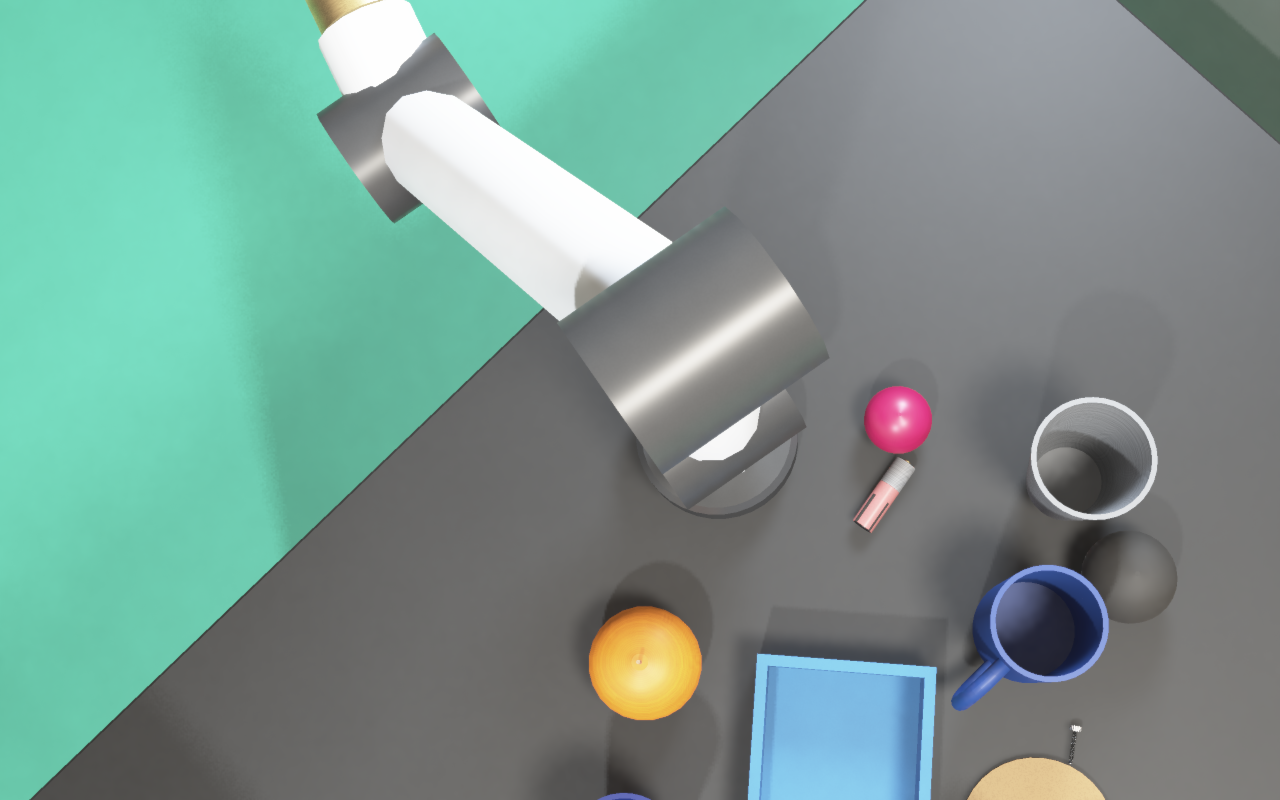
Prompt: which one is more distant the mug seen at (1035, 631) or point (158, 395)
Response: Point (158, 395)

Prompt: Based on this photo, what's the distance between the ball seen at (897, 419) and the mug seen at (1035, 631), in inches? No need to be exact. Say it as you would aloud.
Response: Six inches

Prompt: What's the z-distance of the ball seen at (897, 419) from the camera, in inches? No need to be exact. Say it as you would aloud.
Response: Forty-one inches

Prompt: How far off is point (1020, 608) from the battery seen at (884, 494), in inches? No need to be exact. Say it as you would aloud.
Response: Four inches

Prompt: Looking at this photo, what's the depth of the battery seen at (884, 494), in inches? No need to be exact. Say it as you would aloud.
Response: Forty-two inches

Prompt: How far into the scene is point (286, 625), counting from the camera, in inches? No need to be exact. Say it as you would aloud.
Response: Forty-three inches

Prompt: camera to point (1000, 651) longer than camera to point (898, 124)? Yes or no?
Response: No

